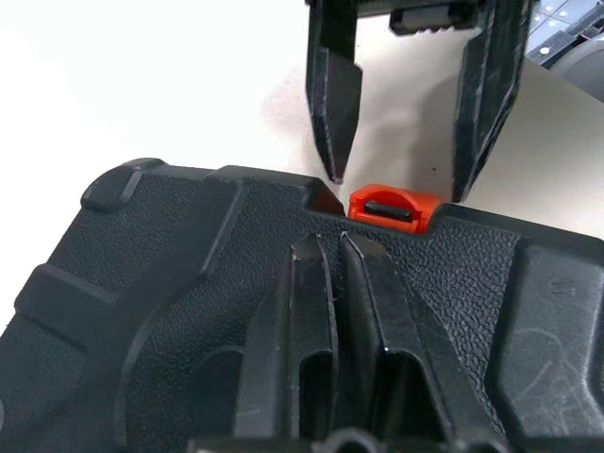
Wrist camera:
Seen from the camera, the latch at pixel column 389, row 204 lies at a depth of 12 centimeters.
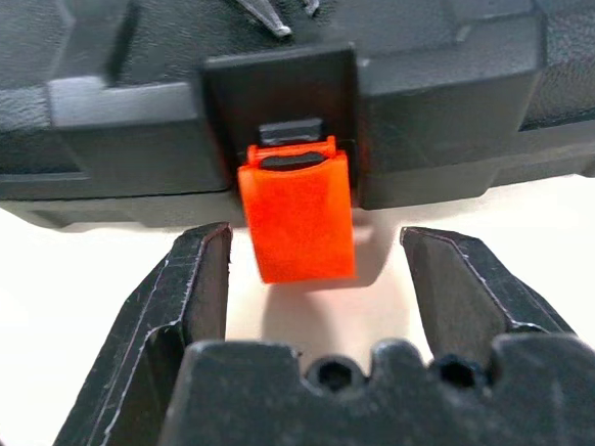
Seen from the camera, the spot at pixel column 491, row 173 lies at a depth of 10 centimeters.
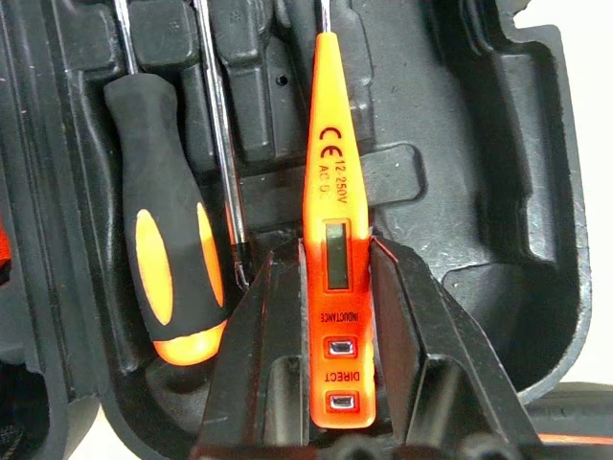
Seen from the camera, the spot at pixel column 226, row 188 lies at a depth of 11 centimeters.
